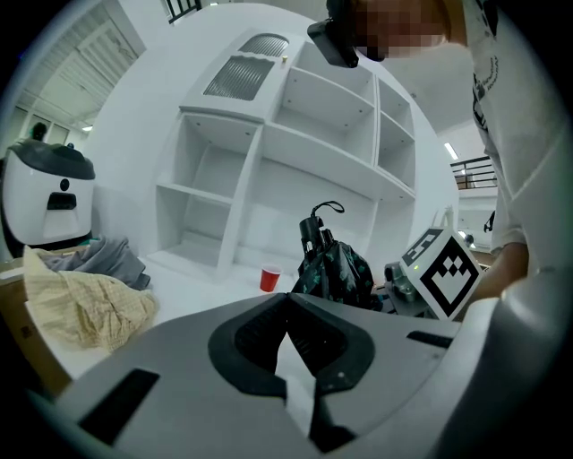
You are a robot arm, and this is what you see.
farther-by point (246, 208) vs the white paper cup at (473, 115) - White paper cup not visible.
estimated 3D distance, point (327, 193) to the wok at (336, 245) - Can't see any wok.
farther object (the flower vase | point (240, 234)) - No flower vase visible.
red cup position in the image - (269, 280)
